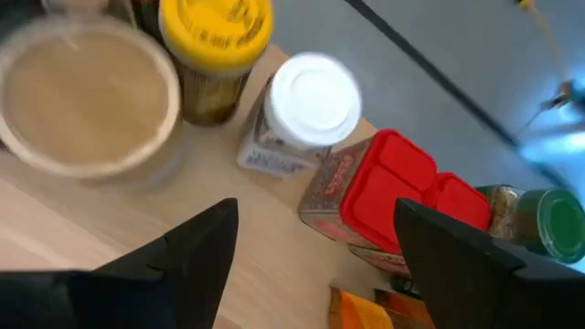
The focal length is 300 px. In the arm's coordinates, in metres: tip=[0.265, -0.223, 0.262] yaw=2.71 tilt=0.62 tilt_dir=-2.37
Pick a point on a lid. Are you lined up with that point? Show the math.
Lid: pixel (313, 99)
Going straight down, the gripper lands at: (266, 222)
Error right in the image ≈ 0.004 m
Error up in the image ≈ 0.054 m
Image right, in the arm's axes = (cos(yaw), sin(yaw)) = (cos(2.71), sin(2.71)) = (-0.908, 0.418)
Image up, in the arm's axes = (-sin(yaw), cos(yaw)) = (-0.418, -0.908)
Move = error right · image right + error up · image up = 0.004 · (-0.908, 0.418) + 0.054 · (-0.418, -0.908) = (-0.026, -0.047) m
New position = tip + move = (0.265, -0.223) + (-0.026, -0.047) = (0.239, -0.270) m
Distance to move = √((-0.026)² + (-0.047)²) = 0.054 m
Lined up (within 0.02 m)? 0.054 ≥ 0.02, so no
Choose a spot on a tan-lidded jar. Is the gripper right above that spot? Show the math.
Tan-lidded jar: pixel (90, 122)
Going straight down, the gripper lands at: (266, 222)
Error right in the image ≈ -0.083 m
Error up in the image ≈ 0.032 m
Image right, in the arm's axes = (cos(yaw), sin(yaw)) = (cos(2.71), sin(2.71)) = (-0.908, 0.418)
Image up, in the arm's axes = (-sin(yaw), cos(yaw)) = (-0.418, -0.908)
Move = error right · image right + error up · image up = -0.083 · (-0.908, 0.418) + 0.032 · (-0.418, -0.908) = (0.062, -0.064) m
New position = tip + move = (0.265, -0.223) + (0.062, -0.064) = (0.327, -0.287) m
Distance to move = √(0.062² + (-0.064)²) = 0.089 m
Lined up (within 0.02 m)? 0.089 ≥ 0.02, so no
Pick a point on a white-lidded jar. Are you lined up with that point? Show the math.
White-lidded jar: pixel (305, 114)
Going straight down, the gripper lands at: (266, 222)
Error right in the image ≈ 0.000 m
Error up in the image ≈ 0.046 m
Image right, in the arm's axes = (cos(yaw), sin(yaw)) = (cos(2.71), sin(2.71)) = (-0.908, 0.418)
Image up, in the arm's axes = (-sin(yaw), cos(yaw)) = (-0.418, -0.908)
Move = error right · image right + error up · image up = 0.000 · (-0.908, 0.418) + 0.046 · (-0.418, -0.908) = (-0.019, -0.042) m
New position = tip + move = (0.265, -0.223) + (-0.019, -0.042) = (0.246, -0.265) m
Distance to move = √((-0.019)² + (-0.042)²) = 0.046 m
Lined up (within 0.02 m)? 0.046 ≥ 0.02, so no
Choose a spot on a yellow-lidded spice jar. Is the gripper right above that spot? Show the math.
Yellow-lidded spice jar: pixel (216, 31)
Going straight down, the gripper lands at: (266, 222)
Error right in the image ≈ -0.042 m
Error up in the image ≈ 0.077 m
Image right, in the arm's axes = (cos(yaw), sin(yaw)) = (cos(2.71), sin(2.71)) = (-0.908, 0.418)
Image up, in the arm's axes = (-sin(yaw), cos(yaw)) = (-0.418, -0.908)
Move = error right · image right + error up · image up = -0.042 · (-0.908, 0.418) + 0.077 · (-0.418, -0.908) = (0.006, -0.087) m
New position = tip + move = (0.265, -0.223) + (0.006, -0.087) = (0.271, -0.310) m
Distance to move = √(0.006² + (-0.087)²) = 0.087 m
Lined up (within 0.02 m)? 0.087 ≥ 0.02, so no
